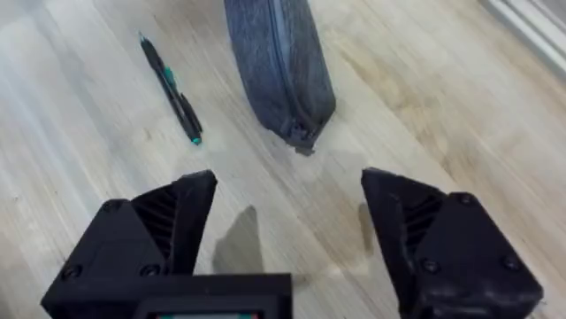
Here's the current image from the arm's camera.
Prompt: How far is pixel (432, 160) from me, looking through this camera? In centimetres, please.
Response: 31.3

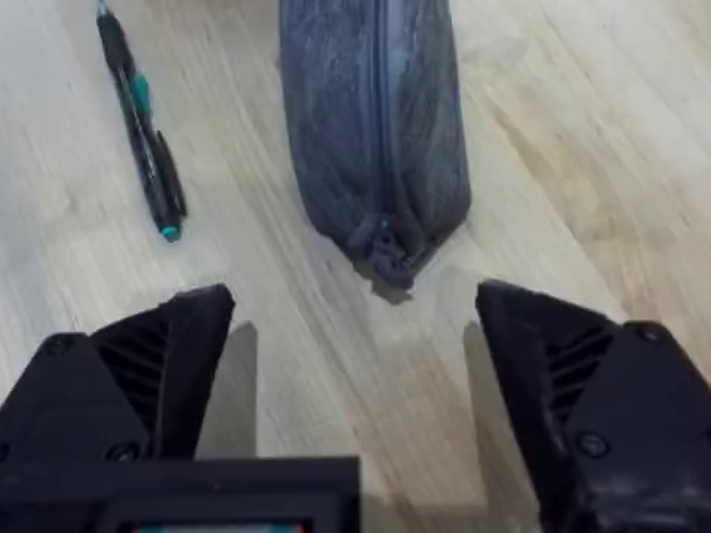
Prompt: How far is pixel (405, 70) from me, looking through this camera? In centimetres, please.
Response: 19.0

